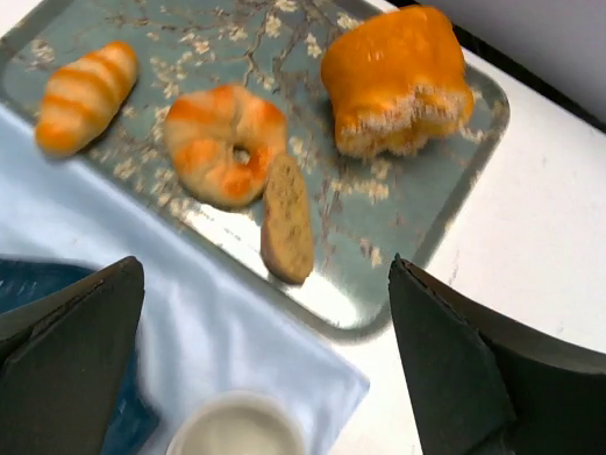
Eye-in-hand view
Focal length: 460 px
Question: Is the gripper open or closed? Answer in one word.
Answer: Open

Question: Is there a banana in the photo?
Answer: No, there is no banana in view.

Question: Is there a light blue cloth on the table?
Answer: Yes, there is.

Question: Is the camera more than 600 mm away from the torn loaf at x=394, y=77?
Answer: No.

